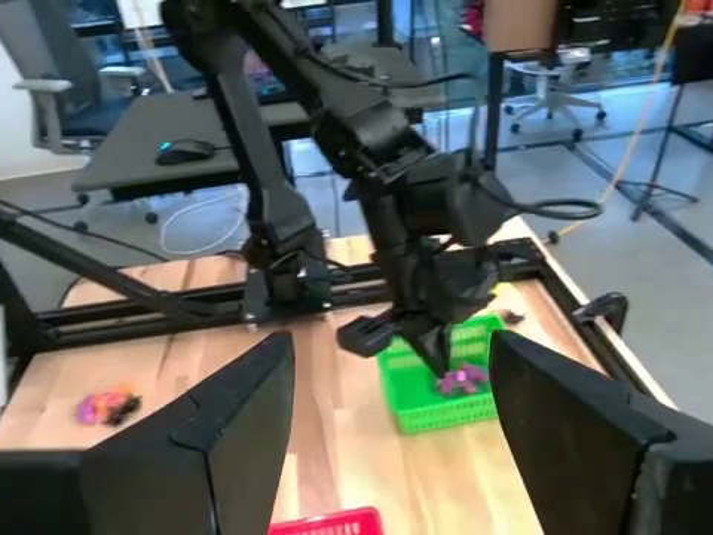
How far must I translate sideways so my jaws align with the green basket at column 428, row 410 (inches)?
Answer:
right: 2.6
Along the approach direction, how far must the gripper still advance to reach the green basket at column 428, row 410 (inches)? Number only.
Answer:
12.5
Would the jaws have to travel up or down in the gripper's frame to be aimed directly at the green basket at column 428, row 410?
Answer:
down
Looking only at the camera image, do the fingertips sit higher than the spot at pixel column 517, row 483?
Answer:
yes
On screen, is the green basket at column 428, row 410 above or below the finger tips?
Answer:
below
